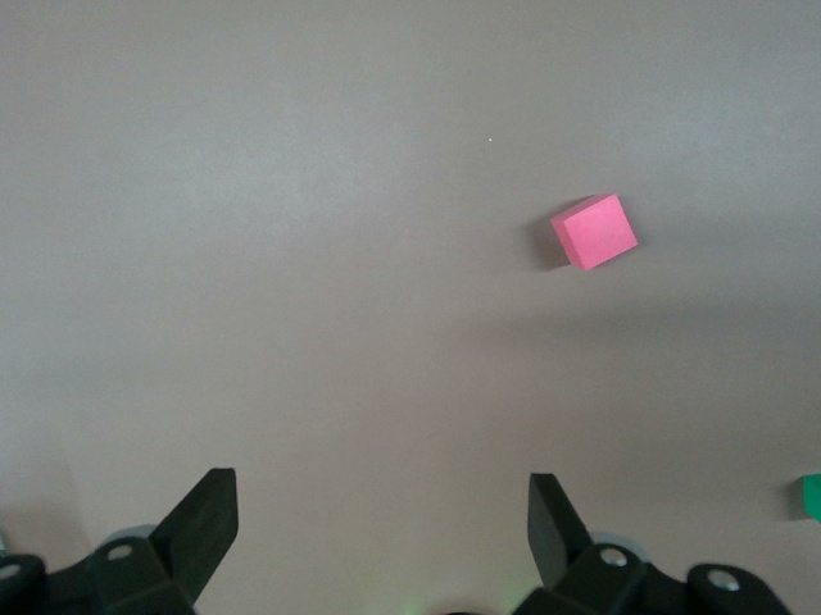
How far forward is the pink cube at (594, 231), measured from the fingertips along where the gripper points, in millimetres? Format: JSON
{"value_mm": 361}
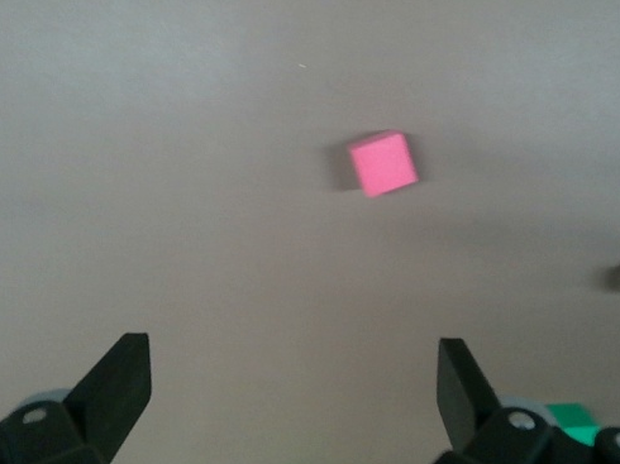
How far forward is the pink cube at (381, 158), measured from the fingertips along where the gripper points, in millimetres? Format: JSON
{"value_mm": 401}
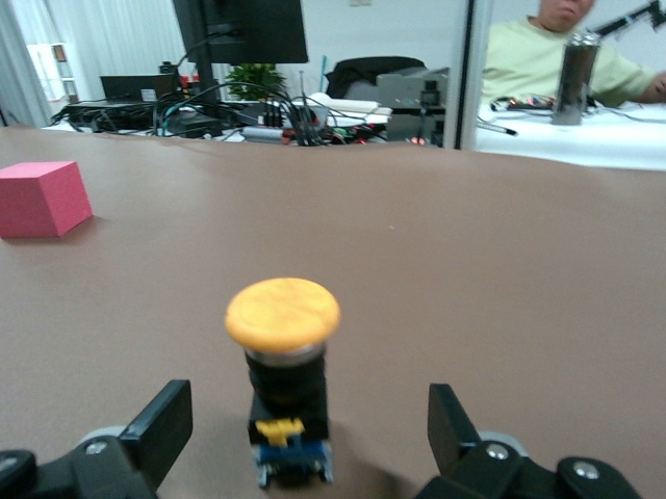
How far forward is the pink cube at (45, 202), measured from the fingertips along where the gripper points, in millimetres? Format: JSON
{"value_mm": 211}
